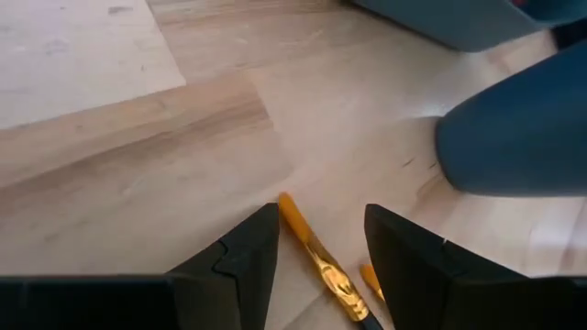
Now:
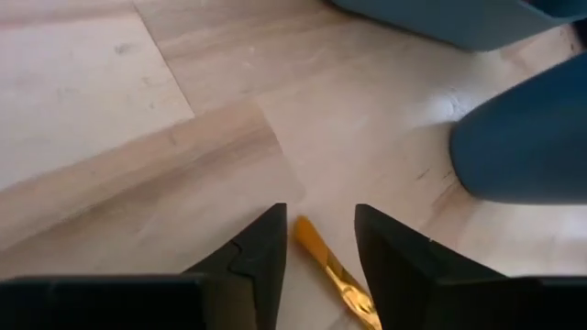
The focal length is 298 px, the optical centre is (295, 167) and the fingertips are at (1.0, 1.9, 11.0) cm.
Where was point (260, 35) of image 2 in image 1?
[255, 12]
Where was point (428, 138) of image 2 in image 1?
[414, 131]
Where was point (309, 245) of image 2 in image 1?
[291, 221]
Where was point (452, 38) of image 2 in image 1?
[444, 37]
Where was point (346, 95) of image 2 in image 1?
[338, 81]
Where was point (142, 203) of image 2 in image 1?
[129, 162]
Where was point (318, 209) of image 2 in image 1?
[304, 187]
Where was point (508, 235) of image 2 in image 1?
[489, 227]
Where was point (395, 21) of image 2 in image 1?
[389, 13]
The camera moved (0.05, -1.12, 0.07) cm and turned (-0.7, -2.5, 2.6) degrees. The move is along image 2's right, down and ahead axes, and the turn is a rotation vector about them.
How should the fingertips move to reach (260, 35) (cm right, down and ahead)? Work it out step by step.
In image 1: (255, 12)
Lens distortion: small
Corrected for the turn = (255, 12) rotated by (0.7, 2.5, -2.6) degrees = (261, 10)
Shift in y = 10 - 35 = -25 px
Pixels from centre = 10 - 167 = -157 px
Depth = (focal length × move down - pixels from centre × move ahead) / shift = (298 × (-1.12) - (-157) × 0.07) / (-25) = (-333.76 - (-10.99)) / (-25) = -322.77 / (-25) = 12.9 cm
Right of the camera = (x - centre x) × depth / focal length = (260 - 295) × 12.9 / 298 = -1.5 cm
Down from the camera = (y - centre y) × depth / focal length = (35 - 167) × 12.9 / 298 = -5.7 cm
From the fingertips = (right, down, depth) - fingertips = (-1.5, -5.7, 12.9) - (1.0, 1.9, 11.0) = (-2.5, -7.6, 1.9) cm
Is that point where the fingertips would close? no
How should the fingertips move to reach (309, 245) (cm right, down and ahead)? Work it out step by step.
In image 1: (291, 221)
Lens distortion: small
Corrected for the turn = (291, 221) rotated by (0.7, 2.5, -2.6) degrees = (306, 217)
Shift in y = 217 - 245 = -28 px
Pixels from centre = 217 - 167 = 50 px
Depth = (focal length × move down - pixels from centre × move ahead) / shift = (298 × (-1.12) - 50 × 0.07) / (-28) = (-333.76 - 3.5) / (-28) = -337.26 / (-28) = 12.0 cm
Right of the camera = (x - centre x) × depth / focal length = (309 - 295) × 12.0 / 298 = 0.6 cm
Down from the camera = (y - centre y) × depth / focal length = (245 - 167) × 12.0 / 298 = 3.1 cm
From the fingertips = (right, down, depth) - fingertips = (0.6, 3.1, 12.0) - (1.0, 1.9, 11.0) = (-0.4, 1.2, 1.0) cm
Is that point where the fingertips would close? maybe
